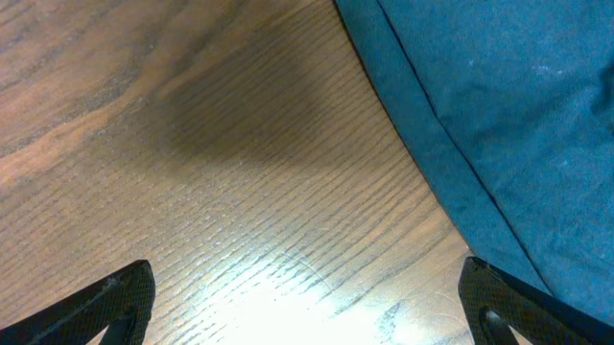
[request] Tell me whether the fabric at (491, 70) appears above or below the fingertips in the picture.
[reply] The fabric at (491, 70) appears above the fingertips in the picture.
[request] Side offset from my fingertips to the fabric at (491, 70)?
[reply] Measured left/right from the fingertips, the fabric at (491, 70) sits 0.109m to the right.
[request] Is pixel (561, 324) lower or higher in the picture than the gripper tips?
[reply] In the picture, pixel (561, 324) appears lower than the gripper tips.
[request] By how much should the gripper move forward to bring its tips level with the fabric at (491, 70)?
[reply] To be level with the fabric at (491, 70), the gripper must still advance 0.118m.
